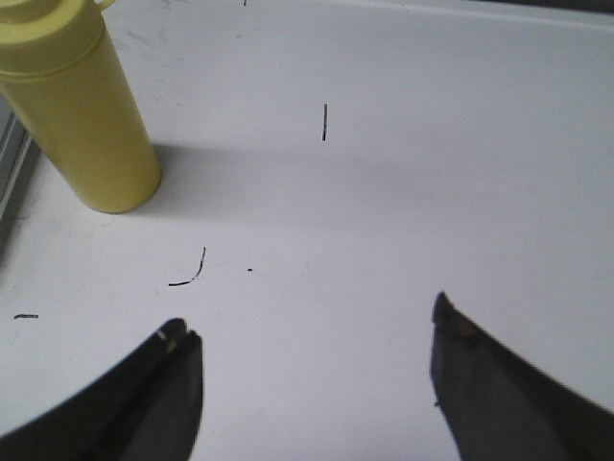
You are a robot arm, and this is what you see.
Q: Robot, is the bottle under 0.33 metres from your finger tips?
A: Yes
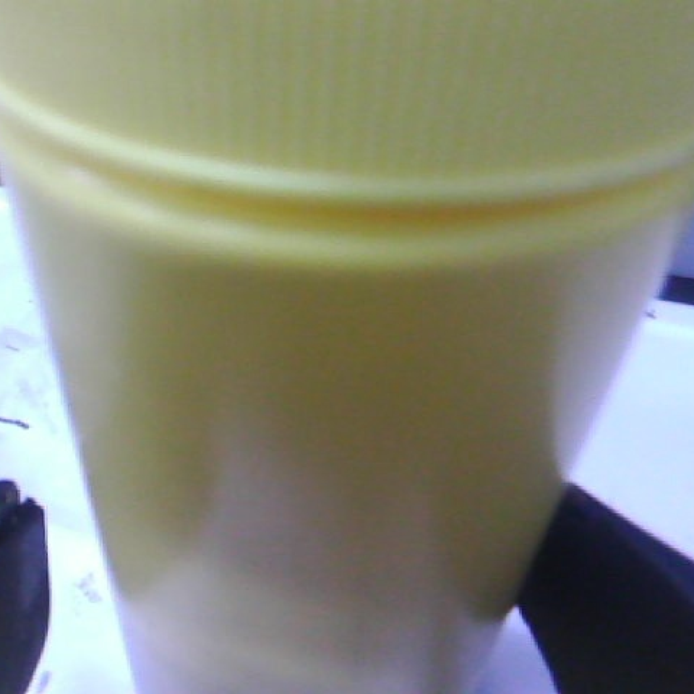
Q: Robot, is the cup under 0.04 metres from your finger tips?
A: No
